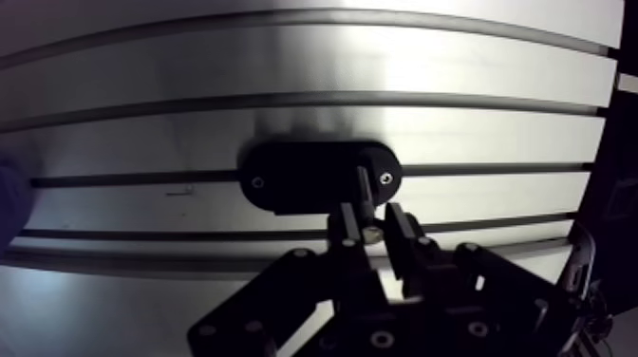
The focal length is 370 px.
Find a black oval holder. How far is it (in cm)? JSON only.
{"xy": [304, 176], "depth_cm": 22.4}
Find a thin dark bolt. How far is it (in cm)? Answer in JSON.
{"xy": [363, 188], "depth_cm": 18.9}
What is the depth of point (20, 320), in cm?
30.3
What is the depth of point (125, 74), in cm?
20.1
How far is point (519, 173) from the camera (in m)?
0.247
